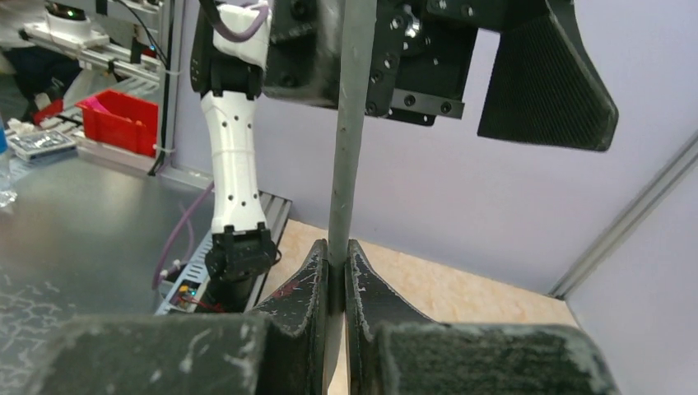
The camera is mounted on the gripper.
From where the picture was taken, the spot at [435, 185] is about 79 cm away.
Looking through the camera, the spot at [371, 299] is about 9 cm away.
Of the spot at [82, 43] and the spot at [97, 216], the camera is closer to the spot at [97, 216].
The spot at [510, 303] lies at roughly 80 cm from the camera.
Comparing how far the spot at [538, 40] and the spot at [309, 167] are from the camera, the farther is the spot at [309, 167].
